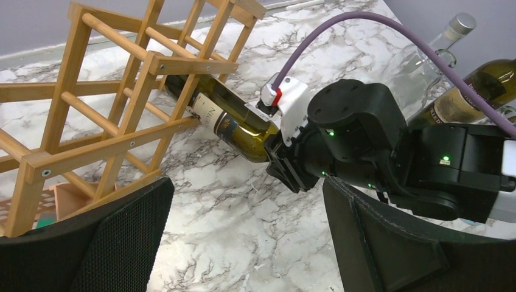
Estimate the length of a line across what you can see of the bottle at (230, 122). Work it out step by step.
Real size: about 6.7 cm
Endpoints: (220, 137), (245, 103)
Size in pixels = sqrt((245 - 220)^2 + (137 - 103)^2) = 42 px
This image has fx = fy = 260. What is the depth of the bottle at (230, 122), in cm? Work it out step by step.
Depth = focal length * real size / size in pixels = 260 * 6.7 / 42 = 41.5 cm
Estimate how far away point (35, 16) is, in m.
0.488
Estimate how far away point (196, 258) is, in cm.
42.8
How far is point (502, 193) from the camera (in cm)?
19.5
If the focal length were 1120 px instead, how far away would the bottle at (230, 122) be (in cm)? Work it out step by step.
Depth = focal length * real size / size in pixels = 1120 * 6.7 / 42 = 178.7 cm
